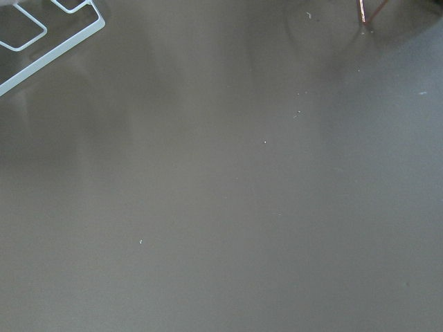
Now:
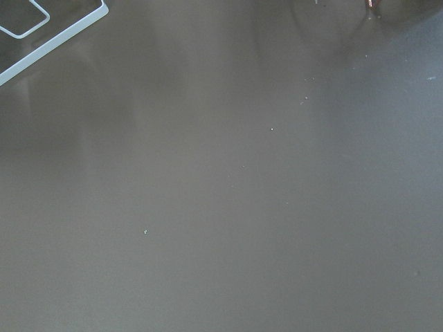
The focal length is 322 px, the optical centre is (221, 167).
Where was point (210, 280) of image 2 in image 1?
[204, 289]
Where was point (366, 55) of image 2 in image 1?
[359, 70]
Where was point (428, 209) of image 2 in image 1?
[418, 222]
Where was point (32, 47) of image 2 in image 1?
[30, 59]
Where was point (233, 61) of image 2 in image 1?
[228, 75]
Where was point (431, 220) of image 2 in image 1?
[420, 233]
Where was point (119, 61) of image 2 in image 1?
[116, 73]
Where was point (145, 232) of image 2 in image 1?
[140, 241]
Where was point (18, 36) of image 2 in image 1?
[16, 49]
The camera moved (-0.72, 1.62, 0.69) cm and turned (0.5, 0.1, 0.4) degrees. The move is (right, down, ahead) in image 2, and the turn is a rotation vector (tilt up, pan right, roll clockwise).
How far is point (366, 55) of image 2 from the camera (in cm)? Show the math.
In image 1: (359, 70)
Lens distortion: small
With the camera's turn undone = (359, 70) rotated by (-0.5, -0.1, -0.4) degrees = (357, 72)
Shift in y = 72 − 55 = 17 px
Pixels from centre = 72 − 167 = -95 px
Depth = (focal length × move down − pixels from centre × move ahead) / shift = (322 × 1.62 − (-95) × 0.69) / 17 = (521.64 − (-65.55)) / 17 = 587.19 / 17 = 34.5 cm
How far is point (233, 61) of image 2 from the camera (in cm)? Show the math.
In image 1: (228, 75)
Lens distortion: small
With the camera's turn undone = (228, 75) rotated by (-0.5, -0.1, -0.4) degrees = (227, 78)
Shift in y = 78 − 61 = 17 px
Pixels from centre = 78 − 167 = -89 px
Depth = (focal length × move down − pixels from centre × move ahead) / shift = (322 × 1.62 − (-89) × 0.69) / 17 = (521.64 − (-61.41)) / 17 = 583.05 / 17 = 34.3 cm
